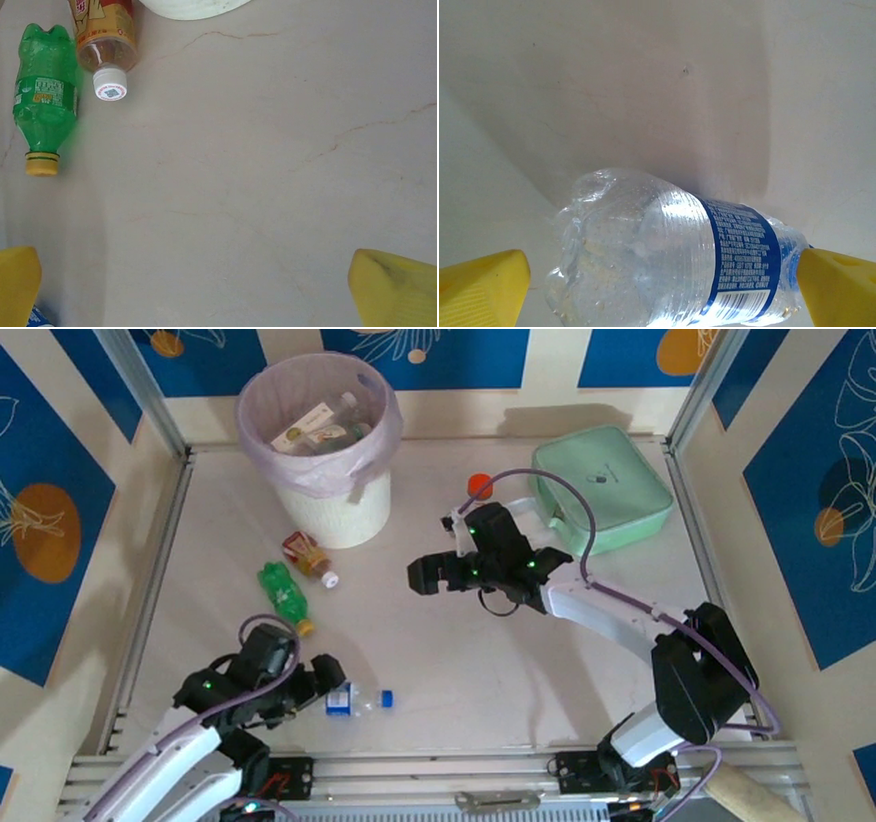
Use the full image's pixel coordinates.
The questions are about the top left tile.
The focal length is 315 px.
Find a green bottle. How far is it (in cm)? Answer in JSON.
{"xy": [46, 99], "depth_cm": 30.7}
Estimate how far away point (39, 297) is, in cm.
31.2
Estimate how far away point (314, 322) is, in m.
0.20
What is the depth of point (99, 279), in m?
0.28
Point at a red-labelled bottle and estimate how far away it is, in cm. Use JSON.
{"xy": [105, 25], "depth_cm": 28.7}
